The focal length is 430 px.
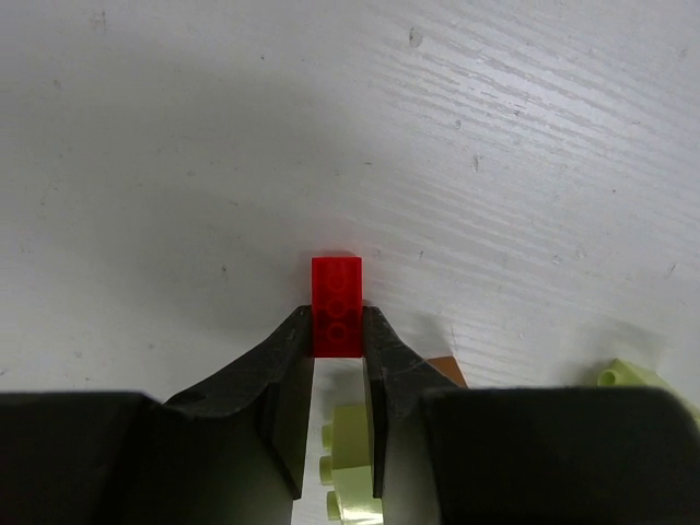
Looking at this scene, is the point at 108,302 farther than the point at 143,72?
Yes

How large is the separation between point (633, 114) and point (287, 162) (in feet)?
0.355

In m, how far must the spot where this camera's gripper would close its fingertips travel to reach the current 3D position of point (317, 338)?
0.013

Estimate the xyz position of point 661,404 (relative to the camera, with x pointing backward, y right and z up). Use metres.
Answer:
(-0.033, 0.024, -0.011)

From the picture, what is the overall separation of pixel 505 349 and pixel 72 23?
0.562ft

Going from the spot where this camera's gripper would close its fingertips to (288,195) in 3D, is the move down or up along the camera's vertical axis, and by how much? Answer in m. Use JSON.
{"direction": "up", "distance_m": 0.040}

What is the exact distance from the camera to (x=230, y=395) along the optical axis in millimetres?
74

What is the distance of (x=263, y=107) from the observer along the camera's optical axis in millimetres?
128

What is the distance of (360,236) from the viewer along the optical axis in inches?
5.57

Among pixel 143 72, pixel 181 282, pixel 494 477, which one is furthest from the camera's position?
pixel 181 282

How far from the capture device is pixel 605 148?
13.4 centimetres

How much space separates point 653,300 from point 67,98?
20.4 centimetres

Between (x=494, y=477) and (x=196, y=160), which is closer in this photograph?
(x=494, y=477)

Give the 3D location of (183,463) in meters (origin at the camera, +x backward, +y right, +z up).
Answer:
(-0.050, -0.020, -0.023)

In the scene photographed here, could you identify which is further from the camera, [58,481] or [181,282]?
[181,282]

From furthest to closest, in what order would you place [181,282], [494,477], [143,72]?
[181,282], [143,72], [494,477]

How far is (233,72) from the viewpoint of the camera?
0.408ft

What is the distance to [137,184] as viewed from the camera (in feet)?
0.440

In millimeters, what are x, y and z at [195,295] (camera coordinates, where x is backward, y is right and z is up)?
(-147, -54, -9)

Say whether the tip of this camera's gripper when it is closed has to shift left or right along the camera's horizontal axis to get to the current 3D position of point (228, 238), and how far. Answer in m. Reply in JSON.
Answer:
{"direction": "left", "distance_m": 0.035}

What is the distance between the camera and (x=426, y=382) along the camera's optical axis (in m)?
0.081

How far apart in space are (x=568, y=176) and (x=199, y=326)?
134 mm

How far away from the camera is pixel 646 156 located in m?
0.135

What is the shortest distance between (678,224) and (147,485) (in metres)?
0.169

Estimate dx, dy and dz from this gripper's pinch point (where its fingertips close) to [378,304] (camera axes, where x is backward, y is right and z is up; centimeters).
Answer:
(0.0, 1.5, 0.4)

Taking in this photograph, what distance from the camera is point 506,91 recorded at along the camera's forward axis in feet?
0.419
